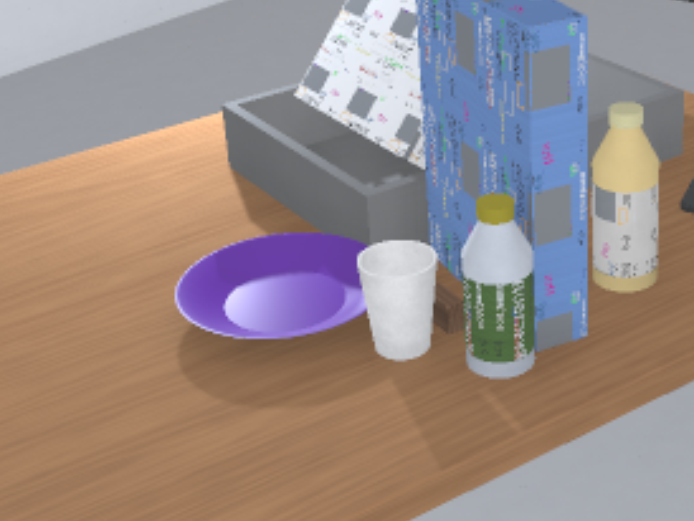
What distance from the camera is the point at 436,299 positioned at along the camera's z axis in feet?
3.90

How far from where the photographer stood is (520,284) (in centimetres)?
108.7

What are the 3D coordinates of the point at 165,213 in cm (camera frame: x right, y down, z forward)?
(-18.7, -4.9, 144.5)

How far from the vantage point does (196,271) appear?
1283 mm

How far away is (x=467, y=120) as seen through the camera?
1.16 meters

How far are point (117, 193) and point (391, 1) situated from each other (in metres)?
0.36

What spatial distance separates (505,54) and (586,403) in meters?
0.28

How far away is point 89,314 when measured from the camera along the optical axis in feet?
4.17

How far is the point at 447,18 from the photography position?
1.15 m

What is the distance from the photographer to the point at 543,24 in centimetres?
102.1

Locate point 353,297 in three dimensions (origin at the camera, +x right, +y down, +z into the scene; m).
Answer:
(0.006, 0.033, 1.246)

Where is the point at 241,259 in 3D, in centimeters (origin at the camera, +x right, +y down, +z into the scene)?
(-9.9, -0.2, 131.1)

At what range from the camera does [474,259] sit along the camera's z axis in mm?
1083

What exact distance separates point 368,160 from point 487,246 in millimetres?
459

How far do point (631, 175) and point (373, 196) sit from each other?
9.61 inches

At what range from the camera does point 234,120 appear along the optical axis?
1.49m

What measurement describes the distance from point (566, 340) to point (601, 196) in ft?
0.44
